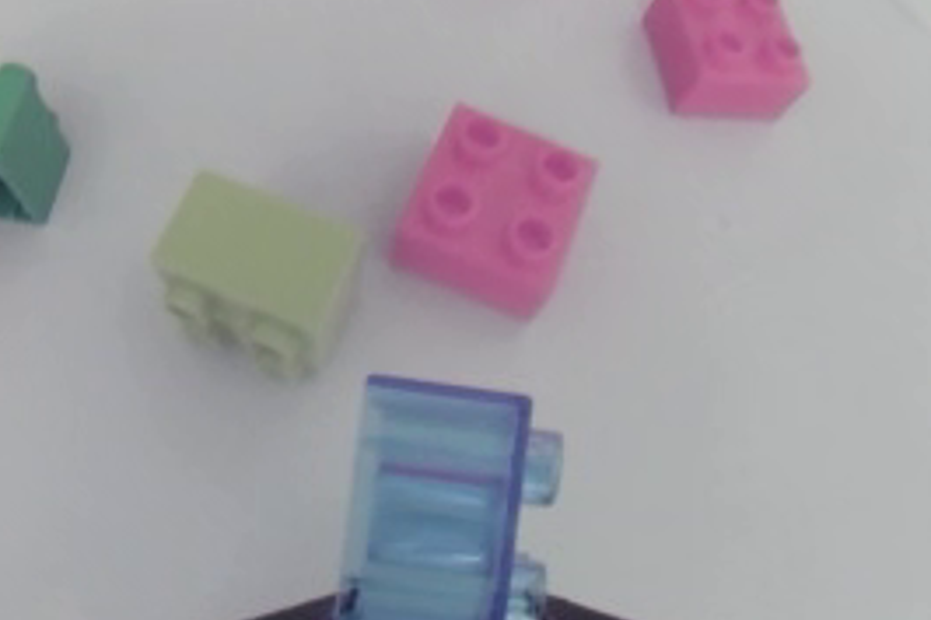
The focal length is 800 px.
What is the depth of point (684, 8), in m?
0.168
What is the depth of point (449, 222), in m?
0.143
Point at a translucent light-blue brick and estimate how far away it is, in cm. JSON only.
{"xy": [446, 586], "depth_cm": 9.4}
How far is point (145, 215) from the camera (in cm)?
15.7
